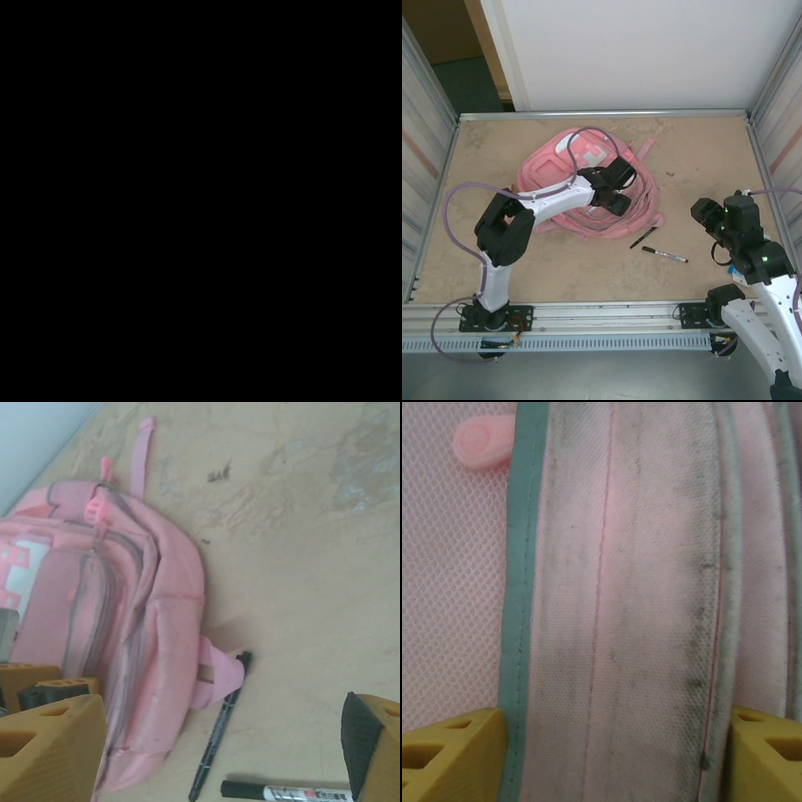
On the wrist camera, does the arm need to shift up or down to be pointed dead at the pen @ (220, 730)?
down

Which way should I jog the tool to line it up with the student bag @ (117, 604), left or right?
left

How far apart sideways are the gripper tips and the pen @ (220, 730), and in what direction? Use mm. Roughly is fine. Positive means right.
-4

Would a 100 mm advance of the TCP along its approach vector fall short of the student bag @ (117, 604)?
yes

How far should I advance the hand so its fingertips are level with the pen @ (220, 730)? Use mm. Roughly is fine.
150

